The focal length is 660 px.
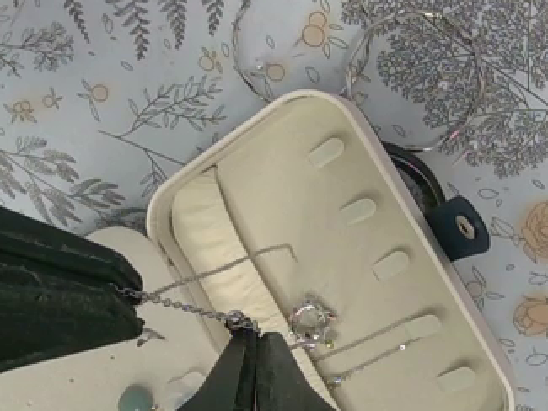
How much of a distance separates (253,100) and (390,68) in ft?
0.213

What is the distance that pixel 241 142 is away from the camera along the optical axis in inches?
11.06

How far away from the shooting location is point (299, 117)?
10.68 inches

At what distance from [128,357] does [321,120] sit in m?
0.130

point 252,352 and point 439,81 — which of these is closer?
point 252,352

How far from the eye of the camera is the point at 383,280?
265mm

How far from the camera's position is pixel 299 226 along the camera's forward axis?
0.915ft

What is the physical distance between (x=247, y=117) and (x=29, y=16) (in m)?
0.123

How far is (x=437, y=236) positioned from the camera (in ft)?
0.825

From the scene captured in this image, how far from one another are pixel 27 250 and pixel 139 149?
0.225 metres

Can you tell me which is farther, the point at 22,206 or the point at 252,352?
the point at 22,206

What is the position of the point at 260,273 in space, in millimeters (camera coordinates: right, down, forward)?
(-6, 30, 287)

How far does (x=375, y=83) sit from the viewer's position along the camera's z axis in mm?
311

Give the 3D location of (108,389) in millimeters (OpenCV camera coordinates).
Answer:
(-72, 80, 281)

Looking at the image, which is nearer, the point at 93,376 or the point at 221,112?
the point at 93,376

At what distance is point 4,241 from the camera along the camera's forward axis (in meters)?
0.105

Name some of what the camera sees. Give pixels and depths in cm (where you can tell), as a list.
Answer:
- fine chain [189,307]
- open case [290,189]: 27.8 cm
- small round pendant [311,319]: 28.0 cm

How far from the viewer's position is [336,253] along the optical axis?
27.3 centimetres
